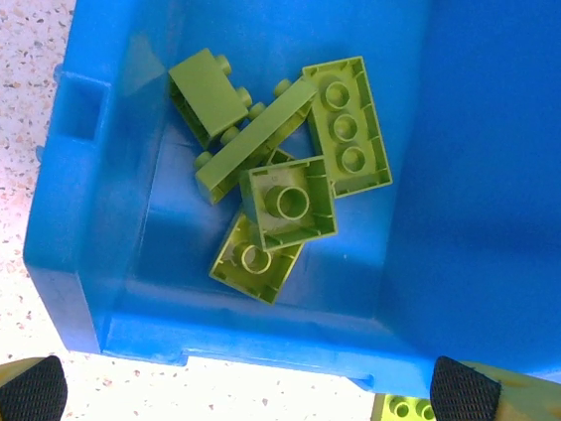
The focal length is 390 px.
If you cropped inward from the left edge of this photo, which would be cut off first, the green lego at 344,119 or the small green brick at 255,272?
The small green brick.

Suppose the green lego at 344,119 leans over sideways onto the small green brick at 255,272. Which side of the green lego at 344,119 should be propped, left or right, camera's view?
Left.

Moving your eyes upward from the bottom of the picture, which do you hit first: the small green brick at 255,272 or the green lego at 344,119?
The small green brick.

